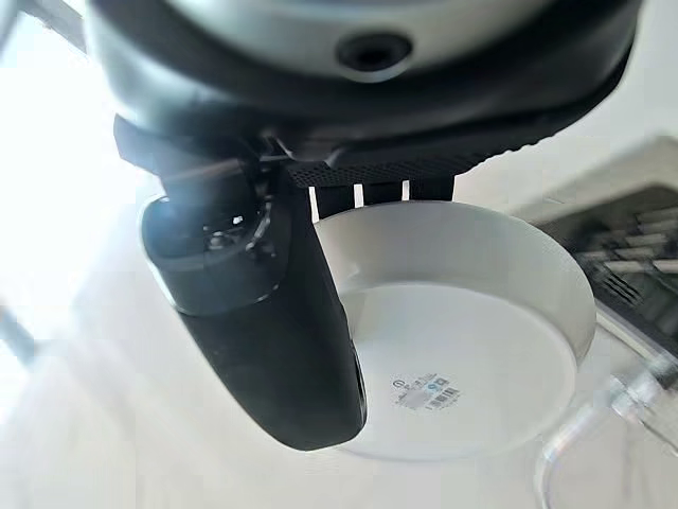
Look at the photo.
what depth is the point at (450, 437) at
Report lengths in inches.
7.4 inches
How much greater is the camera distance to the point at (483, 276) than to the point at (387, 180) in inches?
1.2 inches
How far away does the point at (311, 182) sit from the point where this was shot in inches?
3.9 inches
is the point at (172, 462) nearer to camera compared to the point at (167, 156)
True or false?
false
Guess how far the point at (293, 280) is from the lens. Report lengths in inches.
2.5 inches
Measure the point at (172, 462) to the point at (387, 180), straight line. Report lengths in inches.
31.4 inches
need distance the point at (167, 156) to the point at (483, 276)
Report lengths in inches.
4.8 inches
